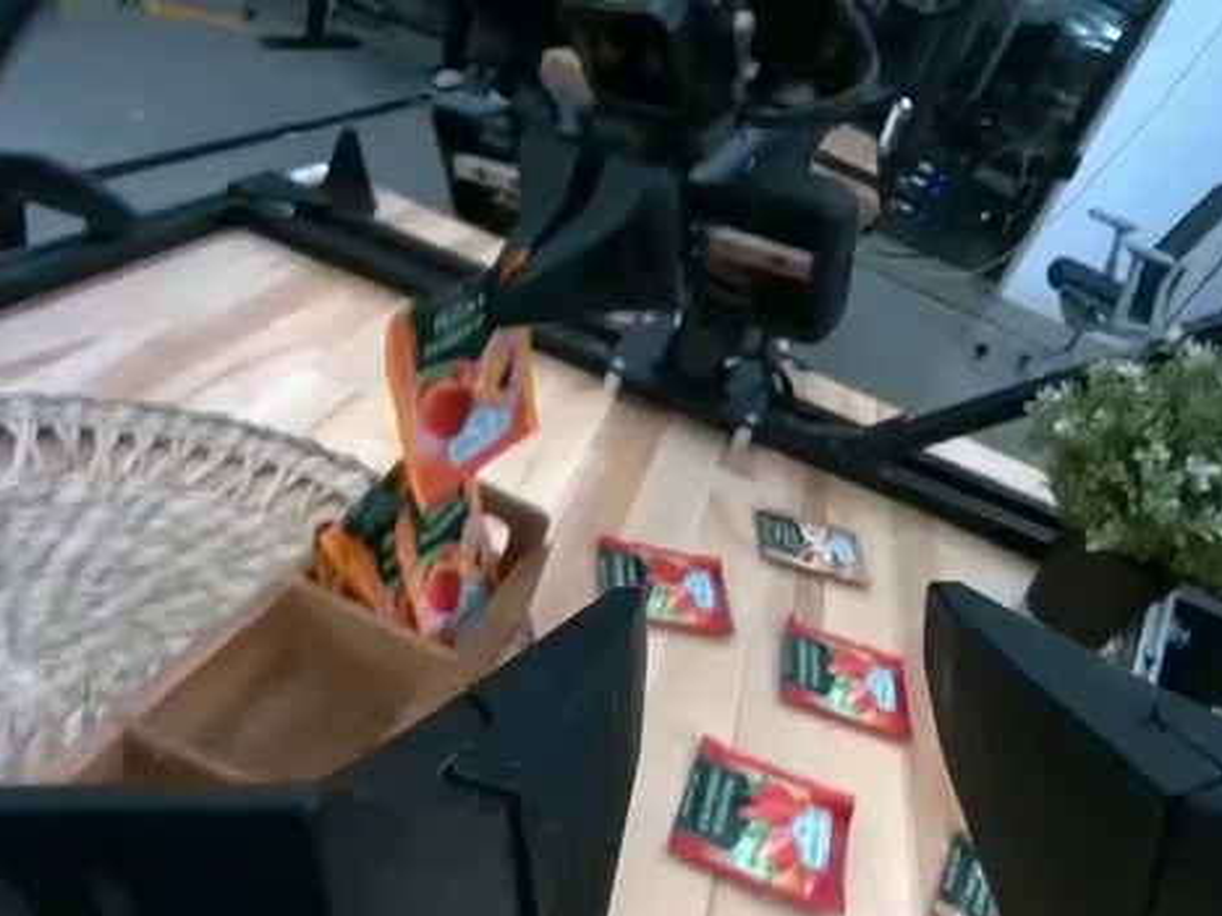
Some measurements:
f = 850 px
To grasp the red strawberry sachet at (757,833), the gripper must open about 74 mm.
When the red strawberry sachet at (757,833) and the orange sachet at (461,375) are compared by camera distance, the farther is the red strawberry sachet.
